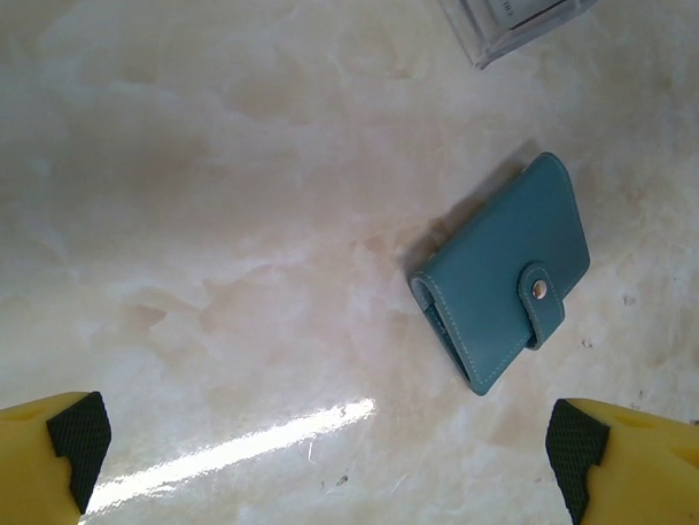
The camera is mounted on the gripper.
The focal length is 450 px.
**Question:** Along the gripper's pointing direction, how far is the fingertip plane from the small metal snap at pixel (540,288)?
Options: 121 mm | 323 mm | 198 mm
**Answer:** 121 mm

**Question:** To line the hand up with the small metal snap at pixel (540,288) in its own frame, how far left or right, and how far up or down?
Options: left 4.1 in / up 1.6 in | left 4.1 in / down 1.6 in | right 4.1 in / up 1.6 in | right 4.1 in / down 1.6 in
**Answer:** right 4.1 in / down 1.6 in

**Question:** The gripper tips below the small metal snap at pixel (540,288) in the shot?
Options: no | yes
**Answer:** yes

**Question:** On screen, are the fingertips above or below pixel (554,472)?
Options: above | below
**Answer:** above

